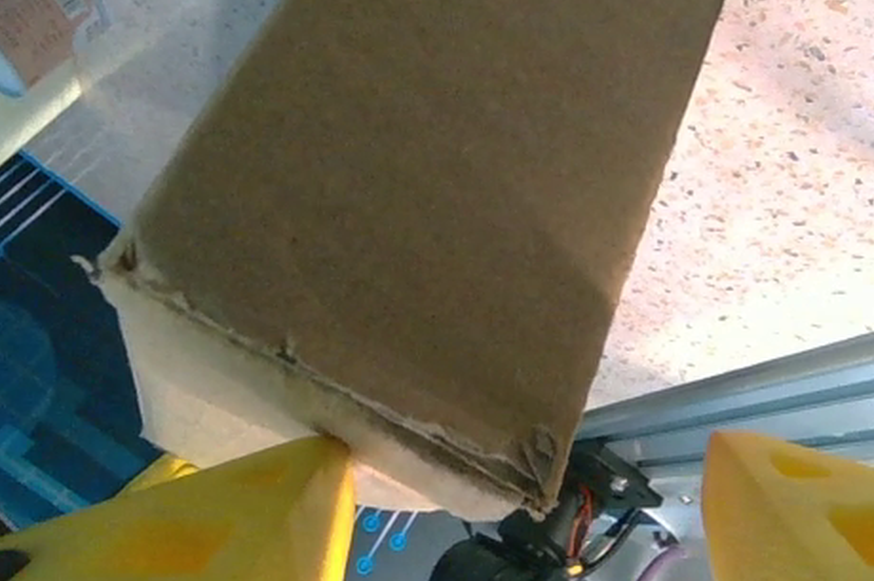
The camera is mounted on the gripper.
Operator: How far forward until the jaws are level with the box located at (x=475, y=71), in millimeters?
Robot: 17 millimeters
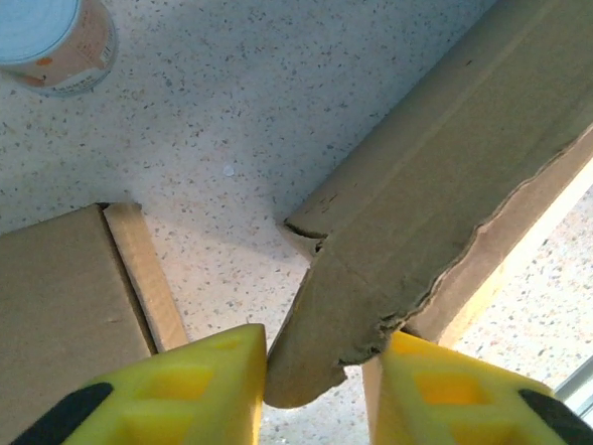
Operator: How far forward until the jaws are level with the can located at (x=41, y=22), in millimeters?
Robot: 145 millimeters
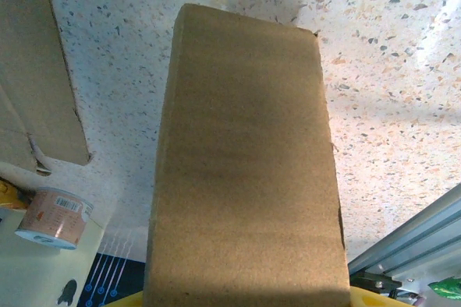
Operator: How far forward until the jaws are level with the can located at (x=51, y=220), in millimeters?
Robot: 259 millimeters
